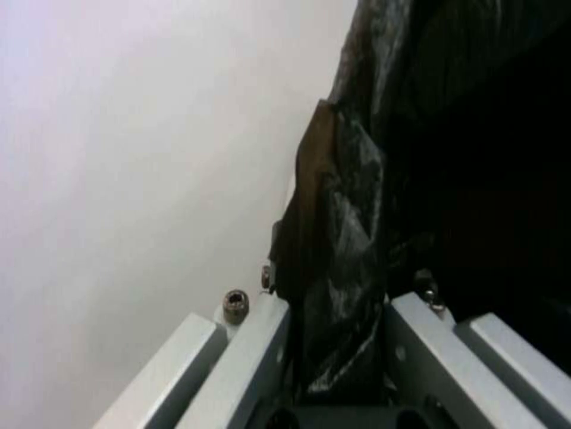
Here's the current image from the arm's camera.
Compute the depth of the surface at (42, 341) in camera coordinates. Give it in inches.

Approximately 7.8 inches.

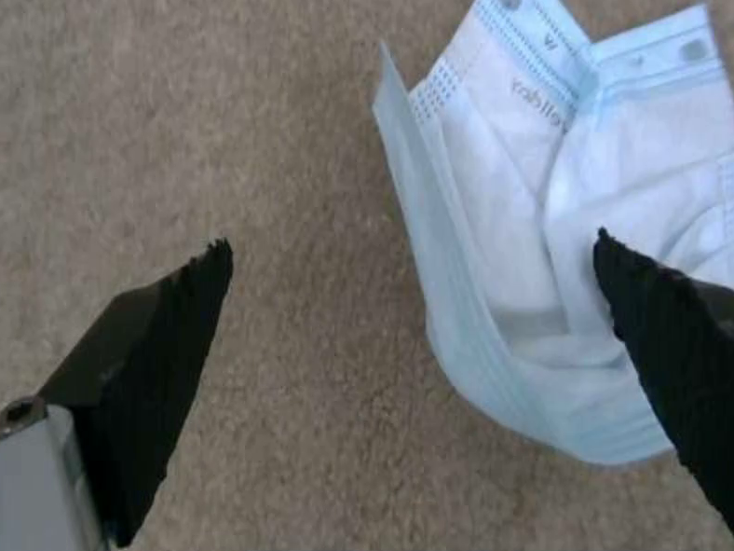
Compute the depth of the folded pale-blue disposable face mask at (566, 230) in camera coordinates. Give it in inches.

Approximately 5.1 inches.

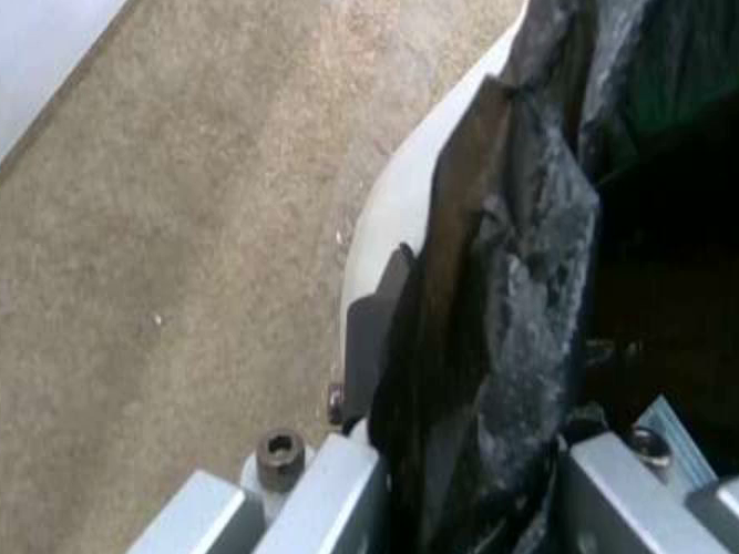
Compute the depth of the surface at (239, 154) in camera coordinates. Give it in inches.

Approximately 16.4 inches.

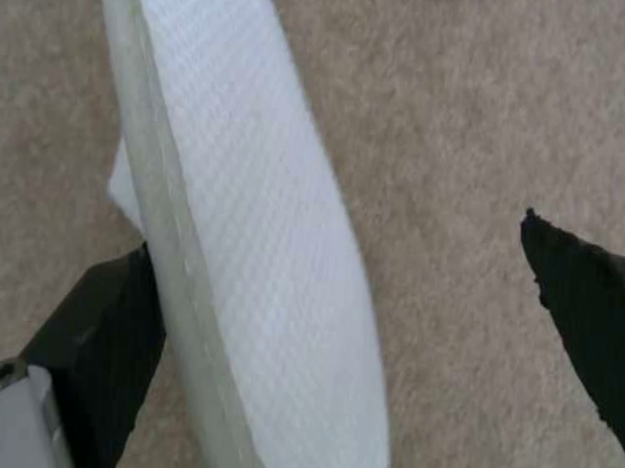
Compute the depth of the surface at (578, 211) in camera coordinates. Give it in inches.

Approximately 9.3 inches.

